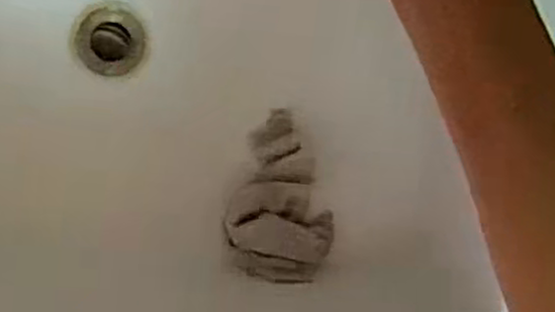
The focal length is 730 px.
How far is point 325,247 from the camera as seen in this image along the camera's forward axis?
67.1cm

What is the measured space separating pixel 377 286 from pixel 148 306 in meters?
0.216

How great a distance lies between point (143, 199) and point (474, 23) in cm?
43.3

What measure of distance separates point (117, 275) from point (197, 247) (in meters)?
0.080

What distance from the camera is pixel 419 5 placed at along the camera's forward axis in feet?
1.085

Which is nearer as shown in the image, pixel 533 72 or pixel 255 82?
pixel 533 72

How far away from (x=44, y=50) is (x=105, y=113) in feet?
0.254

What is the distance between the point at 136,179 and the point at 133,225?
0.141 feet

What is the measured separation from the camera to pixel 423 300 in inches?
25.01

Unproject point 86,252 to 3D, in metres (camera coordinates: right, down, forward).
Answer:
(-0.177, 0.089, 0.674)

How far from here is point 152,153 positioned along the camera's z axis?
676 mm

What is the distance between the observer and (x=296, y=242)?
2.223 ft

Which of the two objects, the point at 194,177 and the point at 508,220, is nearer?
the point at 508,220

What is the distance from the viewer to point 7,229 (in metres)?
0.643

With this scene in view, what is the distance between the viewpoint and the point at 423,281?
0.633m

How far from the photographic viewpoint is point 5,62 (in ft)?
2.016

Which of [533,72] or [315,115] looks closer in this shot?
[533,72]

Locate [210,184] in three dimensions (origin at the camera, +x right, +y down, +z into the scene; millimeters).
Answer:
(-64, 27, 684)

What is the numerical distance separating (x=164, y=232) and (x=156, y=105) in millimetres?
120

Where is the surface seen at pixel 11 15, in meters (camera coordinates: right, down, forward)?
(-0.224, -0.118, 0.604)

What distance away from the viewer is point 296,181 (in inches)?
26.33
